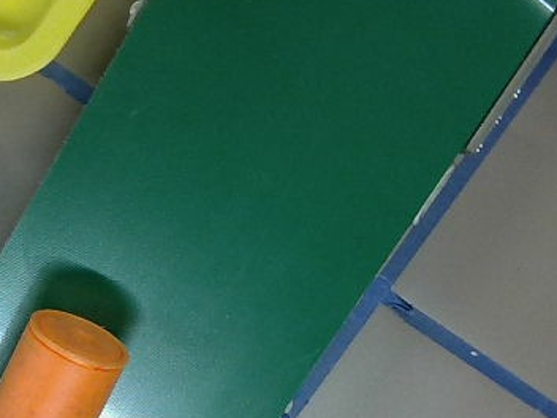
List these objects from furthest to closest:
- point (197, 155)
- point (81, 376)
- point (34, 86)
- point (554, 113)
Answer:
point (554, 113), point (34, 86), point (197, 155), point (81, 376)

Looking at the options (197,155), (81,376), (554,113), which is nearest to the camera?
(81,376)

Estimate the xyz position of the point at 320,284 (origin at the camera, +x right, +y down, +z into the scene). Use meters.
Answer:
(0.019, 0.034, 0.331)

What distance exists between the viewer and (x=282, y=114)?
320 millimetres

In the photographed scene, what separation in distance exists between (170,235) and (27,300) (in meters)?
0.071

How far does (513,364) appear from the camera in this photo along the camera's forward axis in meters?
0.422

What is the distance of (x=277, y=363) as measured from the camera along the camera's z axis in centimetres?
33.5

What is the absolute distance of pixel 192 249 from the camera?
0.325 m

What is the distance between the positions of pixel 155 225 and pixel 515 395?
0.238m

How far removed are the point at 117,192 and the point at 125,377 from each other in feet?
0.284

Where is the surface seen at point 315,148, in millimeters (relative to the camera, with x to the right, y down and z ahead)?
(16, -26, 323)

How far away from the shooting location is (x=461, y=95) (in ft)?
1.066

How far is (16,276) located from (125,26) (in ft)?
0.458

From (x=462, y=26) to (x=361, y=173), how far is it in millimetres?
75

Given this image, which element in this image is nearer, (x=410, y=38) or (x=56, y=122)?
(x=410, y=38)

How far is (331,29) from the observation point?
0.317m

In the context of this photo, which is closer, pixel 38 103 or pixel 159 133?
pixel 159 133

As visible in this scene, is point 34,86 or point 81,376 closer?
point 81,376

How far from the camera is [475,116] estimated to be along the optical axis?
326 millimetres

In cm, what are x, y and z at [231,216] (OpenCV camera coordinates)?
(-2.1, 0.3, 32.4)

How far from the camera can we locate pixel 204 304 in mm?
329

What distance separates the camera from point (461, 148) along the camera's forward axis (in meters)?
0.328

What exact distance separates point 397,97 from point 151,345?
0.156 metres
